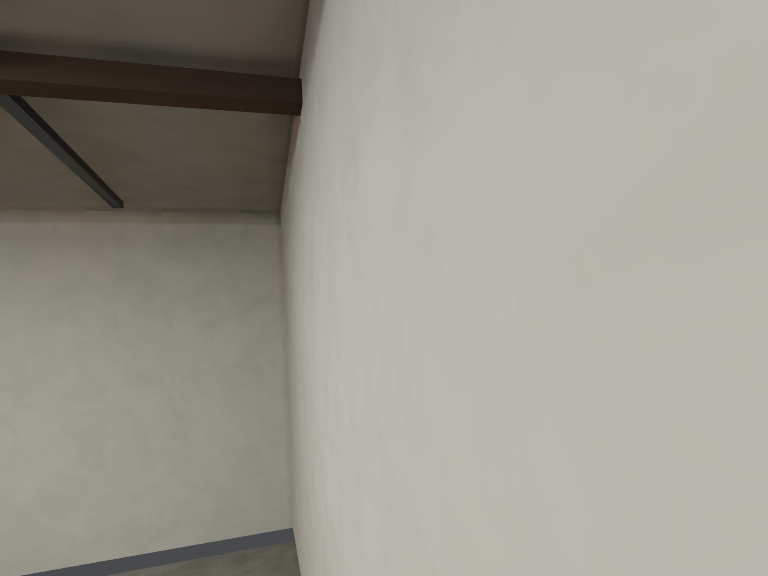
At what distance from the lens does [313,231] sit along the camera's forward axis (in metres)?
2.396

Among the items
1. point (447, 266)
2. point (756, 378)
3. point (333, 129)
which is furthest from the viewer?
point (333, 129)

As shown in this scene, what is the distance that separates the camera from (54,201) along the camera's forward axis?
4881 mm

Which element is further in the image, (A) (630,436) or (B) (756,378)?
(A) (630,436)

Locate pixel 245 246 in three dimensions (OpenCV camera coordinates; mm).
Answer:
(-1788, -536, 5689)

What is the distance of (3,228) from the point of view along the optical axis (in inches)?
197.15

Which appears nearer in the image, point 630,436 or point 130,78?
point 630,436

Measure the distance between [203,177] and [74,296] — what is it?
223.4cm

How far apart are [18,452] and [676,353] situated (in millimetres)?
6365

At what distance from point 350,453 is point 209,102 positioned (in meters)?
2.216

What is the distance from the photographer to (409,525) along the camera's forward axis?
93.3 centimetres

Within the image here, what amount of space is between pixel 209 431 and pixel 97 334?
1.720m

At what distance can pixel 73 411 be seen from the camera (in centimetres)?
496.9

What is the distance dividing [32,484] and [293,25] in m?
5.426

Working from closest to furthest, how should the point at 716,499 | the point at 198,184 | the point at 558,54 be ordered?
the point at 716,499, the point at 558,54, the point at 198,184

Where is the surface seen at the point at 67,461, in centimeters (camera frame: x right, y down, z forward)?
(-351.7, 192.8, 489.7)

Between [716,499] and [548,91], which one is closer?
[716,499]

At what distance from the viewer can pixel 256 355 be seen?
5561 millimetres

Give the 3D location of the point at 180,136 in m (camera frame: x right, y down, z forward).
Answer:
(-1.653, -1.231, 3.580)

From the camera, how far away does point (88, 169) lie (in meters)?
3.713

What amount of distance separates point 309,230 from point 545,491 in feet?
7.435

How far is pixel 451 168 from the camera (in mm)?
674

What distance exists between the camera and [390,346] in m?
1.027
